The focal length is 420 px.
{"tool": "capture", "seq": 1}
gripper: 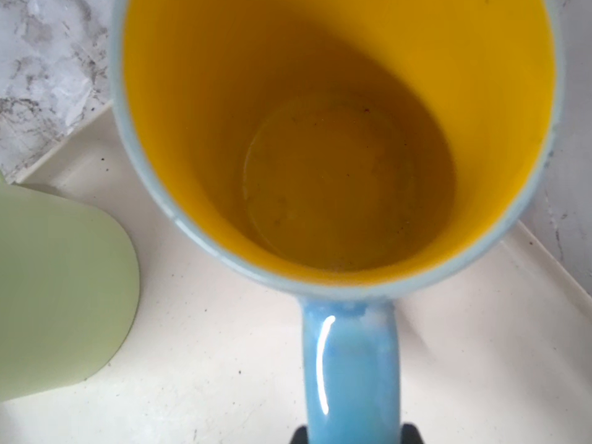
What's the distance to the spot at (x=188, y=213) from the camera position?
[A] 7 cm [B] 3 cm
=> A
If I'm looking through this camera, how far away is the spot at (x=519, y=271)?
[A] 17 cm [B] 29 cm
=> A
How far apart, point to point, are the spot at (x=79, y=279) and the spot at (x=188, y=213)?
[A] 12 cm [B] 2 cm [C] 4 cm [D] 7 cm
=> A
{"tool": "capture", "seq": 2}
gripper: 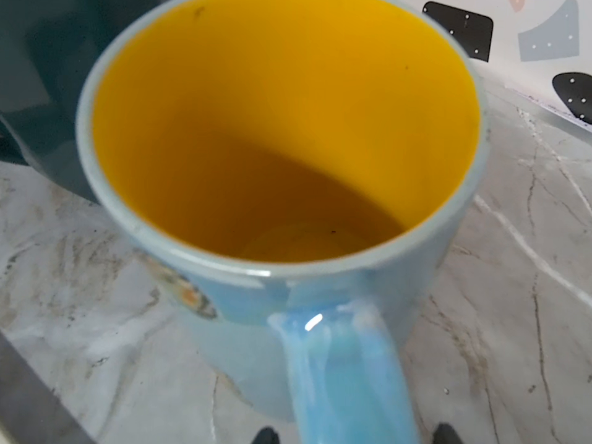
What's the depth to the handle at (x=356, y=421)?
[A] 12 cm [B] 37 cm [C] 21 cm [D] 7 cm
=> D
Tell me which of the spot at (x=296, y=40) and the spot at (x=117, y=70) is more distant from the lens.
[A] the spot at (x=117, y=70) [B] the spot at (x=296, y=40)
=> B
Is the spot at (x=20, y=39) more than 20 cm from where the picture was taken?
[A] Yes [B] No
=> B
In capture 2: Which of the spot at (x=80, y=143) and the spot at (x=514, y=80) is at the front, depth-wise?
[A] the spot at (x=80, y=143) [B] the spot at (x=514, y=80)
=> A
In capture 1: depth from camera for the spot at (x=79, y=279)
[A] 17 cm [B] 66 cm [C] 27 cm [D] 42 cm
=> A
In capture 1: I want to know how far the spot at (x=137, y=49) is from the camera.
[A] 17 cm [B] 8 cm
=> B
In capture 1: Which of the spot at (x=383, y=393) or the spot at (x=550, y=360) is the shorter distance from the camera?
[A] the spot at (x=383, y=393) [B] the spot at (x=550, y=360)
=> A
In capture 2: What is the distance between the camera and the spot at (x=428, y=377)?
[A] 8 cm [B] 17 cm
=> B
